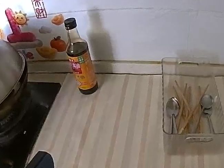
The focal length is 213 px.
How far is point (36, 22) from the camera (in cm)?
60.8
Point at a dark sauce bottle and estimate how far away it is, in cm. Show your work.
Pixel: (80, 60)
Opposite edges: (68, 59), (90, 53)
Apparent size = sqrt((90 - 68)^2 + (59 - 53)^2) = 23 px
Real size ≈ 6.3 cm
Depth = focal length * real size / apparent size = 213 * 6.3 / 23 = 58.3 cm
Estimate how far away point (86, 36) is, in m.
0.638
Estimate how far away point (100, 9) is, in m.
0.562
